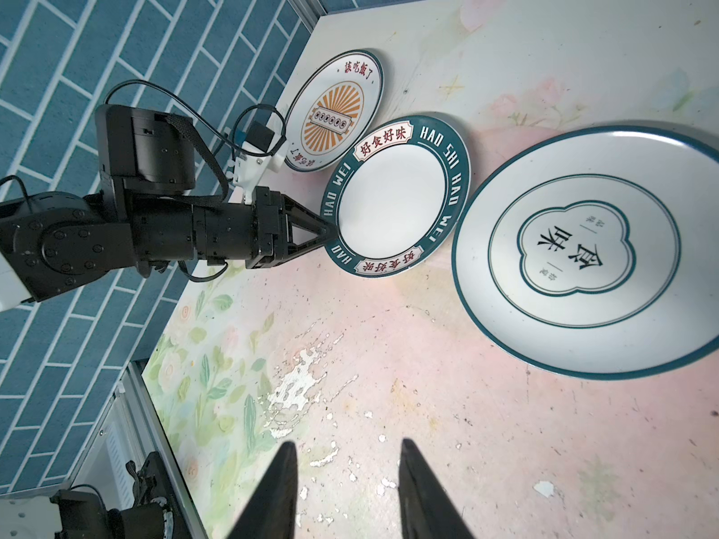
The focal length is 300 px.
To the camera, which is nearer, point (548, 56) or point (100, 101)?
point (548, 56)

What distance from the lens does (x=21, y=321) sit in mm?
430

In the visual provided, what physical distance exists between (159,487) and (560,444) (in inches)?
19.66

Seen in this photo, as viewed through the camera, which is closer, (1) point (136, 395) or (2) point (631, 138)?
(2) point (631, 138)

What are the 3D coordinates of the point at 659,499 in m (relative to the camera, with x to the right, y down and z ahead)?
(0.183, 0.132, 0.195)

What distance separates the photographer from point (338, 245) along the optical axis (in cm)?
36.9

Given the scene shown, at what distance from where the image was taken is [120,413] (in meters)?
0.530

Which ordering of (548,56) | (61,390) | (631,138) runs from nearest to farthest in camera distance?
(631,138) → (548,56) → (61,390)

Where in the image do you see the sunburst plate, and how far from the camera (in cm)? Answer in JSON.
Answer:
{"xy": [333, 108], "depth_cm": 45.1}

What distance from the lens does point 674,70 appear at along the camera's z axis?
0.260m

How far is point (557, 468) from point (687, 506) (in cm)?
6.3

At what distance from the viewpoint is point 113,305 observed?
51.5cm

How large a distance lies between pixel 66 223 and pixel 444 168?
328mm

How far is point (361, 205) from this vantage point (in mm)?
377

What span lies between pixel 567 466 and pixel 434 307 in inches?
5.65

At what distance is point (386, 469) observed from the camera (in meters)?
0.276

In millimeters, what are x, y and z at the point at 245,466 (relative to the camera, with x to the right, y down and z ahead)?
(-141, 225, 356)

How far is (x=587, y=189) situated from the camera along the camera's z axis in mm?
262
